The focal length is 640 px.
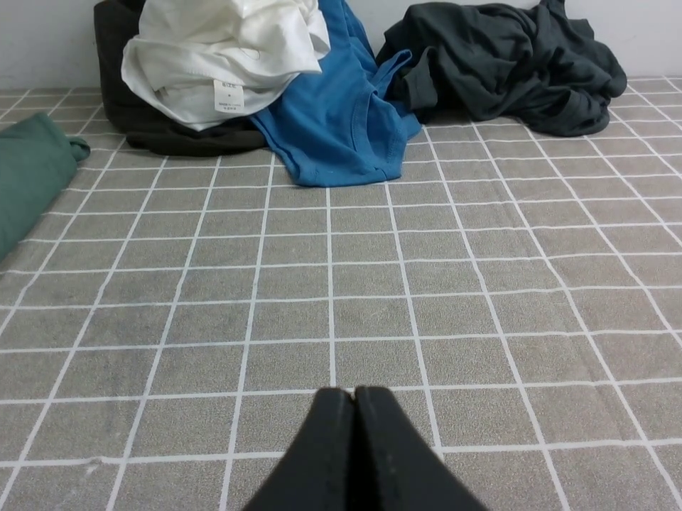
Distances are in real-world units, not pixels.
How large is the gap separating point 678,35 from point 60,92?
0.750 metres

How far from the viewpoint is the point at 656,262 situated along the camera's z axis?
1.482 feet

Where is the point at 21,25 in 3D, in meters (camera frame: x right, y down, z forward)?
(-0.380, -0.275, 0.772)

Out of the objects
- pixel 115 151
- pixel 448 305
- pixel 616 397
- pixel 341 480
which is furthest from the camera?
pixel 115 151

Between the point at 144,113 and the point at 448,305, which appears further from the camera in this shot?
the point at 144,113

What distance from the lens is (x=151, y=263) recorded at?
0.454 metres

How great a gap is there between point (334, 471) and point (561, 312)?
0.346 meters

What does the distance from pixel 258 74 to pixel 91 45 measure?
31.0cm

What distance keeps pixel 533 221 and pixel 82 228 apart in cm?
34.8

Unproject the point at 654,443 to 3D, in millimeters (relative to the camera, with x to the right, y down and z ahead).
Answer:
(150, 91, 311)

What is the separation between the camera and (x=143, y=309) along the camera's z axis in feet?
1.337

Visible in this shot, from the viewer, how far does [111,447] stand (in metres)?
0.313

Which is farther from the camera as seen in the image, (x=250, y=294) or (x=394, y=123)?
(x=394, y=123)

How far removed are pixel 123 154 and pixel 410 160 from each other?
27.5 centimetres

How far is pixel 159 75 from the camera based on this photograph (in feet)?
2.003

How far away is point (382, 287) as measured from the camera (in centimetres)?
42.6

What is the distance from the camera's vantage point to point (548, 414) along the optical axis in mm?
329

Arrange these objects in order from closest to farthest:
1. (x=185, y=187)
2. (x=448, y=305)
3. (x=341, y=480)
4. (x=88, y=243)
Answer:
(x=341, y=480) < (x=448, y=305) < (x=88, y=243) < (x=185, y=187)

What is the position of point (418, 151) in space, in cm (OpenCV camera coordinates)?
(7.4, -10.0, 62.1)

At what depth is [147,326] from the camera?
39.3 cm

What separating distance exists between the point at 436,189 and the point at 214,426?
0.305m

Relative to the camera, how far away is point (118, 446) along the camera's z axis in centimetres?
31.4

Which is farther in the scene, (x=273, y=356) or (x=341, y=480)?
(x=273, y=356)
